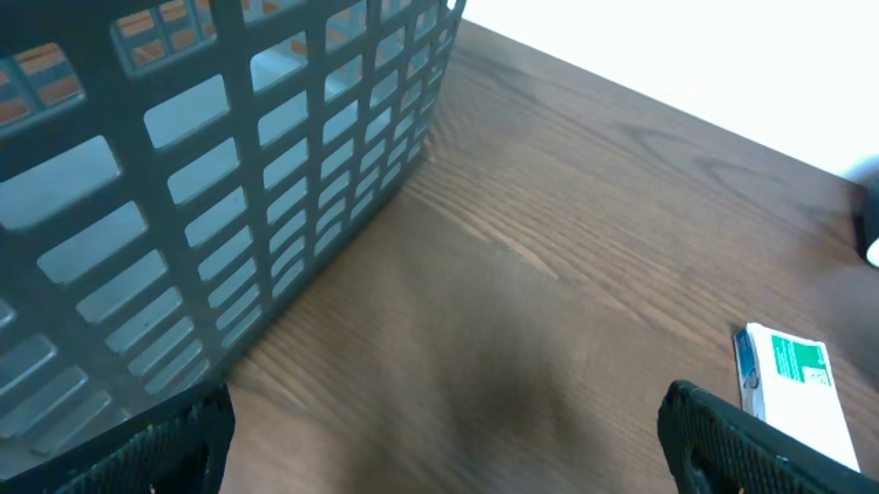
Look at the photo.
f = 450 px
Find the depth of the basket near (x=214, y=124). Roughly is fine. 0.13 meters or so.
State the lateral offset of the basket with respect to the gripper tips. Roughly is fine. From here, 0.07 meters to the left.
